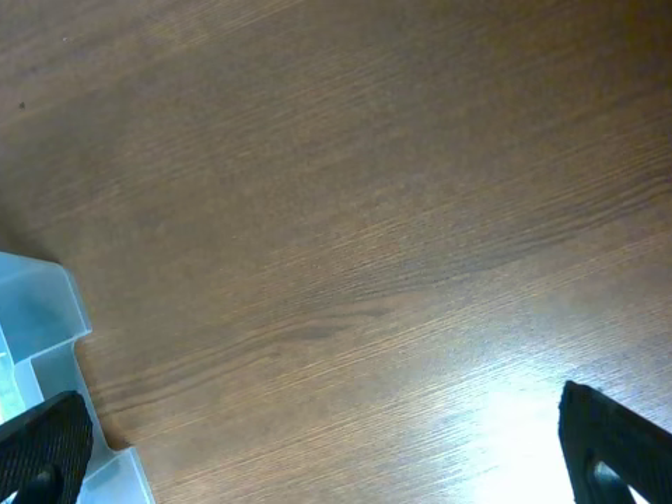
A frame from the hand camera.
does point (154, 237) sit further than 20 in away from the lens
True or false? False.
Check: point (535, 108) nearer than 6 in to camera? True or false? False.
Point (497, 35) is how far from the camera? 16 in.
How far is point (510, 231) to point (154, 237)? 12 in.
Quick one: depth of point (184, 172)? 15 in.
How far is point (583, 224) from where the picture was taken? 15 in.
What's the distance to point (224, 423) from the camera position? 15 in.
